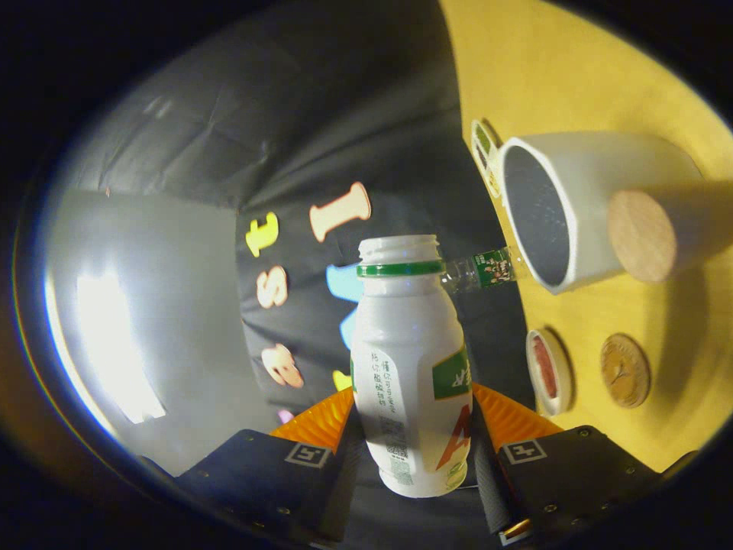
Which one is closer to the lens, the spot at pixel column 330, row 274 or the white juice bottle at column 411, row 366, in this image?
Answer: Going with the white juice bottle at column 411, row 366.
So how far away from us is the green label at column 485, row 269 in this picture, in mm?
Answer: Somewhere near 336 mm.
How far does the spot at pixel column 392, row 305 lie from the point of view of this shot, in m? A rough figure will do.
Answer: 0.09 m.
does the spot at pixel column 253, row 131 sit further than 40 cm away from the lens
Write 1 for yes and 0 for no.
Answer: 1
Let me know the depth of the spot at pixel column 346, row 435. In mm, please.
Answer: It's roughly 83 mm from the lens.
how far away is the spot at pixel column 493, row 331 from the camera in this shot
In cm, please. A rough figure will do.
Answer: Maybe 64 cm.
